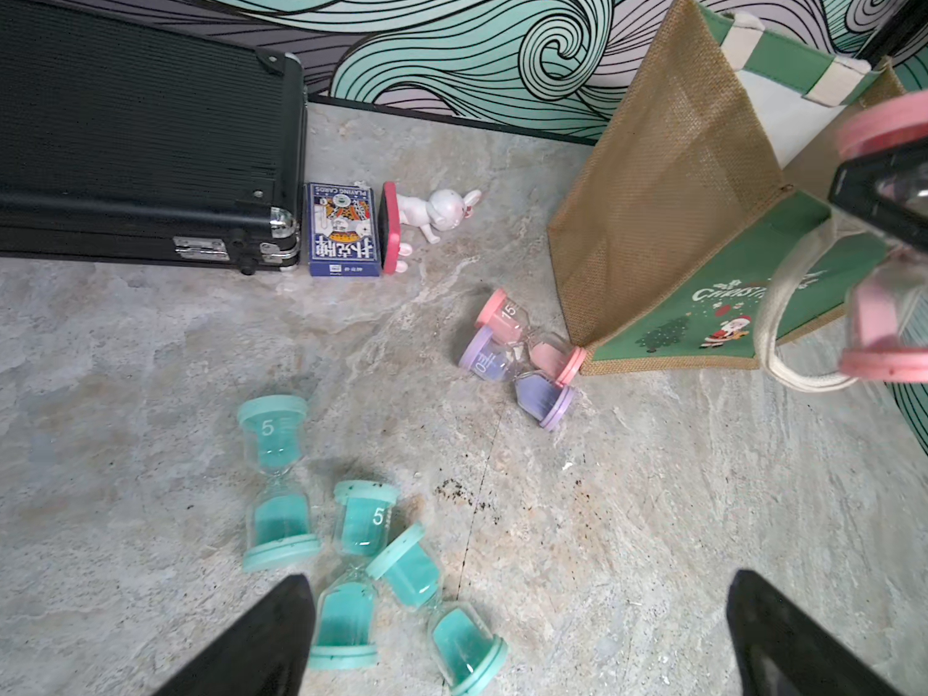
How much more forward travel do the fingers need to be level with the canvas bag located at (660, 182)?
28.0 cm.
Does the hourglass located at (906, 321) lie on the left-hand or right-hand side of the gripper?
Right.
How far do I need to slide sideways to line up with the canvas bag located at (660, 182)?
Right 11.0 cm.
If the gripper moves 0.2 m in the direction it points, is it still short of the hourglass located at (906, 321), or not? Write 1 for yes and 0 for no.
0
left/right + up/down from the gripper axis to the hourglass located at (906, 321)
Right 15.5 cm, up 2.3 cm.
